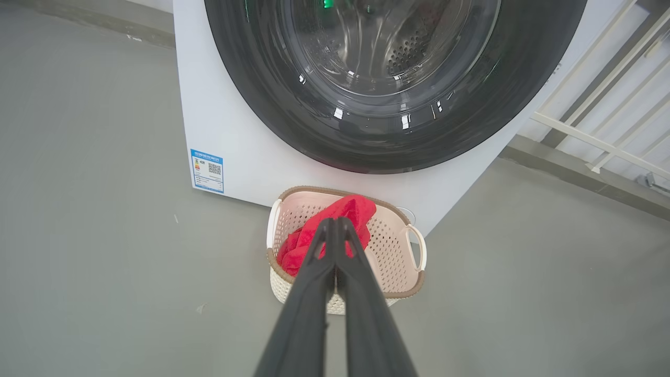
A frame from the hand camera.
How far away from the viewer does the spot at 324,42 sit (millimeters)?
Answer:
438 mm
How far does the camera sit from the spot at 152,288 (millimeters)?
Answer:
428 mm
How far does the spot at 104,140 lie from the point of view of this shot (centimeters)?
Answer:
58.8 cm
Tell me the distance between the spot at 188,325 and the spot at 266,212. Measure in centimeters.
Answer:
29.0 cm
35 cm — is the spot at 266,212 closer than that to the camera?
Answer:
No
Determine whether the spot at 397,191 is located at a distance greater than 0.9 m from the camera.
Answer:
No
